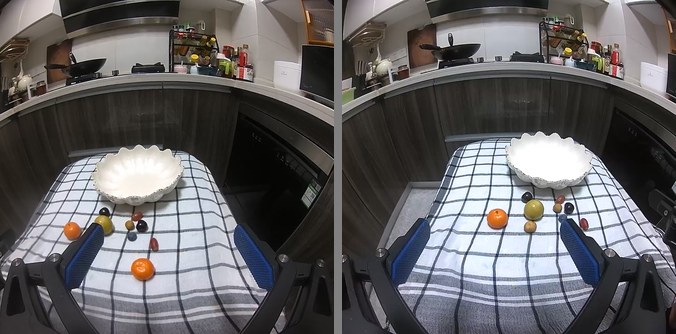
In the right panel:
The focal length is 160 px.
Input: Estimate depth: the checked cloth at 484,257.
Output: 0.281 m
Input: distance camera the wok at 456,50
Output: 0.709 m
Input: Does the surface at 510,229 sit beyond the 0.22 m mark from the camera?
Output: yes
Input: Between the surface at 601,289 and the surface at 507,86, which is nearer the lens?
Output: the surface at 601,289
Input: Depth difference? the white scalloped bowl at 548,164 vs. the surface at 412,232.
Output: 0.464 m
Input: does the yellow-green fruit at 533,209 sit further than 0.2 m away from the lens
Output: yes
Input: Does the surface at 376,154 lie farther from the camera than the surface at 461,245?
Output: yes
